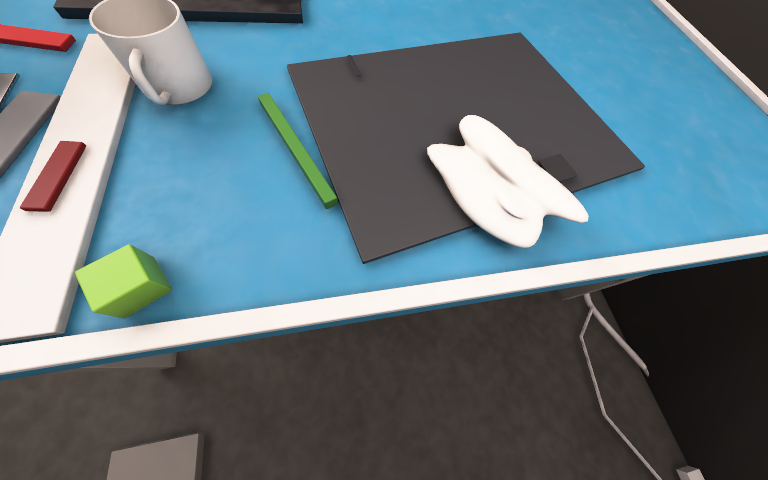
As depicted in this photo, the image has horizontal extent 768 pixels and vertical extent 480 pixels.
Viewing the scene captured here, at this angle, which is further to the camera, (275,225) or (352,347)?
(352,347)

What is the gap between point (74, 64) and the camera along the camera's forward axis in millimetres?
423

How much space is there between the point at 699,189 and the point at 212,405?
1287mm

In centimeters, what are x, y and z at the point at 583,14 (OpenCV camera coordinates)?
(49.1, -55.5, 66.7)

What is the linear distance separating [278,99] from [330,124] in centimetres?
10.5

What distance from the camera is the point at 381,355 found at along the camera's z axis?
961 mm

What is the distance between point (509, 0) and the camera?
2.156 ft

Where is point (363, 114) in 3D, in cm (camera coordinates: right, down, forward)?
(-3.3, -19.9, 43.1)

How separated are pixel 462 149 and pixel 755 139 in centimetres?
63.2

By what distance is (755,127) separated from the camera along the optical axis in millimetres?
546

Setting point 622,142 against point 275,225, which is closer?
point 275,225

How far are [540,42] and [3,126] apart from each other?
919 mm

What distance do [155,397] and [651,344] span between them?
1.694 metres

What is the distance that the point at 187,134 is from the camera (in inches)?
15.37

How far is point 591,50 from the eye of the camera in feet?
1.974

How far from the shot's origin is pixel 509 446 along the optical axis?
0.887 meters

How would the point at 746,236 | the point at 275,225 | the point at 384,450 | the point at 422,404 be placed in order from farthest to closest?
the point at 422,404, the point at 384,450, the point at 746,236, the point at 275,225

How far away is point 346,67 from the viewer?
1.555 feet

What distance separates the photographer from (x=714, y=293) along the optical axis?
0.804 m

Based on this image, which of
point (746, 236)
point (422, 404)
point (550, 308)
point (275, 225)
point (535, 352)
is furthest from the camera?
point (550, 308)

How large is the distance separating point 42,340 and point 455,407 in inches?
38.95

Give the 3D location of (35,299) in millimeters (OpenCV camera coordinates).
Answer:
(-349, 60, 272)
